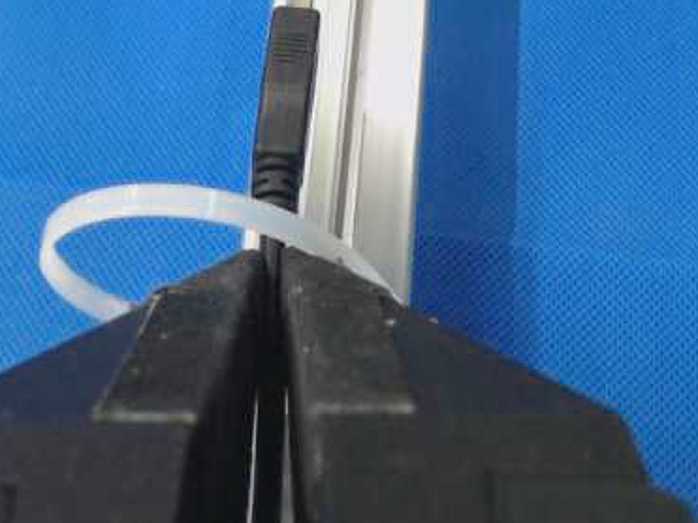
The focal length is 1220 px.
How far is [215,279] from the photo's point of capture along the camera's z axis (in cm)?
13.7

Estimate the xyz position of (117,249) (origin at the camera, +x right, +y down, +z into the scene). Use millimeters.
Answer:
(-44, -2, 231)

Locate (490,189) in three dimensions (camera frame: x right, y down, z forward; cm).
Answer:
(2.8, -1.4, 24.2)

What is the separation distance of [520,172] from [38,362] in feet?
0.498

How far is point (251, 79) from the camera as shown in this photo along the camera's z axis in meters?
0.249

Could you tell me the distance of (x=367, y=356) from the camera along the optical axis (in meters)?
0.110

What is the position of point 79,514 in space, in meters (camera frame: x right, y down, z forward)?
(-0.018, 0.017, 0.080)

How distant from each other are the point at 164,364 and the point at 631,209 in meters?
0.153

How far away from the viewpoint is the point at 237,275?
0.140 meters

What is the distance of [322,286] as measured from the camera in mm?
132

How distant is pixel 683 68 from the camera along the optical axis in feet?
0.843

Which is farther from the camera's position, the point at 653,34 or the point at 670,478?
the point at 653,34

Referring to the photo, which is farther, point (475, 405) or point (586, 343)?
point (586, 343)

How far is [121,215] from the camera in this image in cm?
15.4

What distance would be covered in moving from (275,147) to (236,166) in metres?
0.093

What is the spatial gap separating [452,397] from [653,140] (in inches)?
6.42

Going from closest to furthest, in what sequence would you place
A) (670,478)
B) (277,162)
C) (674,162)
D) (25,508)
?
(25,508)
(277,162)
(670,478)
(674,162)

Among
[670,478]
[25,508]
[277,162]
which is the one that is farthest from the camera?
[670,478]

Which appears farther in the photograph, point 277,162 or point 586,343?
point 586,343

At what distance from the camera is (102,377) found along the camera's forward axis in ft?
0.340

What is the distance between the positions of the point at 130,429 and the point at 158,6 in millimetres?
178

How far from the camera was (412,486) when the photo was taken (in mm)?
84
